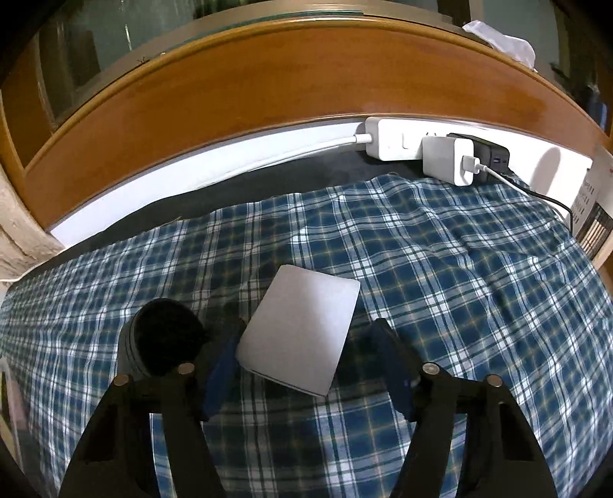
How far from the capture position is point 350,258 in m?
0.158

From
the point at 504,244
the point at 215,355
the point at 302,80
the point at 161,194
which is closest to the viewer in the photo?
the point at 215,355

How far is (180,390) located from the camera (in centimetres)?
5.9

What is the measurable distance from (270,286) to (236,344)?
0.112 ft

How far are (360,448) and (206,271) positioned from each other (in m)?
0.154

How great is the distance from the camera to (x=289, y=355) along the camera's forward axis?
3.83 inches

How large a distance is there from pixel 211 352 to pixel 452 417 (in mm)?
87

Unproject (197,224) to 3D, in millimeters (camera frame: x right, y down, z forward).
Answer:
(-106, -33, 206)

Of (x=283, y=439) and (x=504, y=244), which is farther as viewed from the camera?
(x=504, y=244)

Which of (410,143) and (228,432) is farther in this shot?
(410,143)

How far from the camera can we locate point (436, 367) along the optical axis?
7.0 centimetres

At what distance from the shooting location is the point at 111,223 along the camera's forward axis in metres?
0.240

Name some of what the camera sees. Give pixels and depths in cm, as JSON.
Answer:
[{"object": "blue plaid tablecloth", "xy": [459, 291], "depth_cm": 12.7}, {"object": "flat white rectangular box", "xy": [301, 331], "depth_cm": 10.3}]

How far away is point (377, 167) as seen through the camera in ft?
0.721

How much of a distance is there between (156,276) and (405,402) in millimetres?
196

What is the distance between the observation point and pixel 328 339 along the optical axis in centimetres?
10.0

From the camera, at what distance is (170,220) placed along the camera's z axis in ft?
0.710

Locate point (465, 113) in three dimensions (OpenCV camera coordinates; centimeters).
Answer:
(19.5, -18.0, 20.1)
